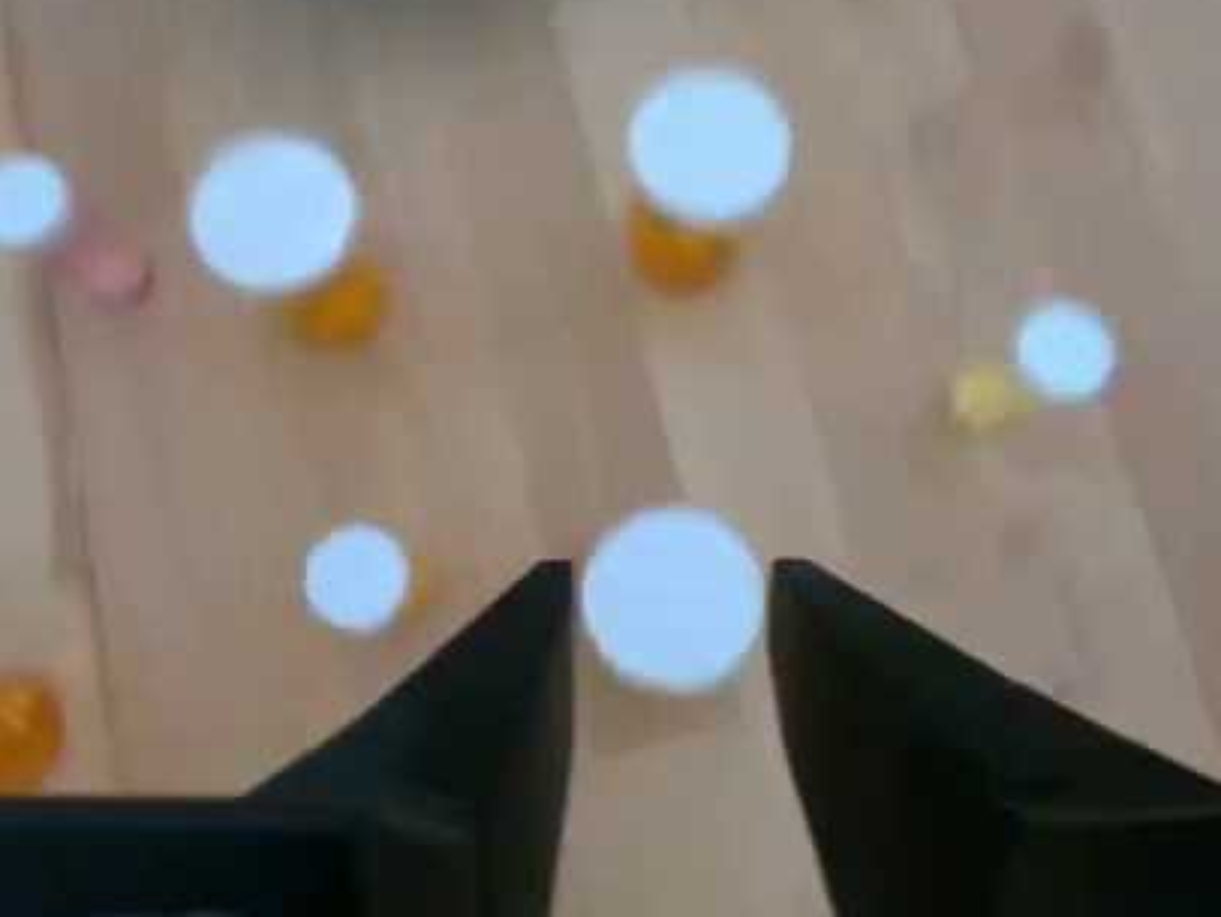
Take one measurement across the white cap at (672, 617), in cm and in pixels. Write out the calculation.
Real size ~ 4.4 cm
Endpoints: (672, 509), (672, 693)
Apparent size = 693 - 509 = 184 px
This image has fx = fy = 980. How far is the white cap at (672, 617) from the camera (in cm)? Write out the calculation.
Depth = focal length * real size / apparent size = 980 * 4.4 / 184 = 23.4 cm
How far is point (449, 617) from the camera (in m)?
0.301
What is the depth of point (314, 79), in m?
0.337
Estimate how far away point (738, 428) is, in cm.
31.3
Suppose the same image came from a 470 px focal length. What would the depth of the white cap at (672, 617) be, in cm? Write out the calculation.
Depth = focal length * real size / apparent size = 470 * 4.4 / 184 = 11.2 cm
